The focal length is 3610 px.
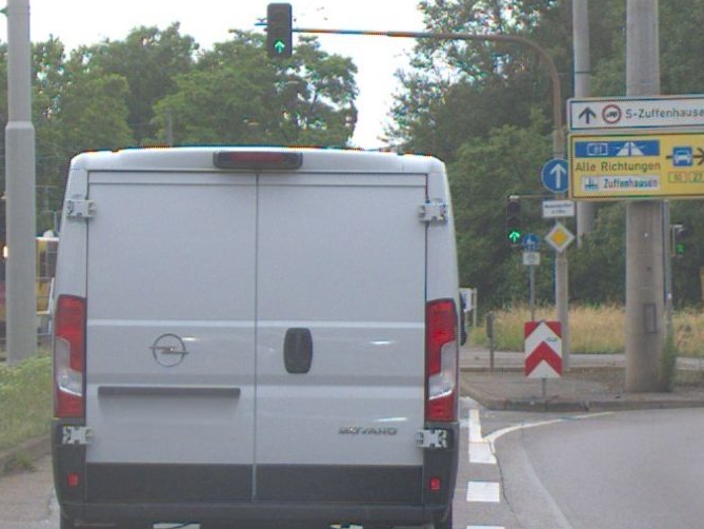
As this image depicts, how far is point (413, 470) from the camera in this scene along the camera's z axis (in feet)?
56.3

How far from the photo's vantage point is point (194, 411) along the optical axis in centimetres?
1720

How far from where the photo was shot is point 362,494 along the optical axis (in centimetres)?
1720

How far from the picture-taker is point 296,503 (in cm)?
1717

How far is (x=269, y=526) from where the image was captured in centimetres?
1713
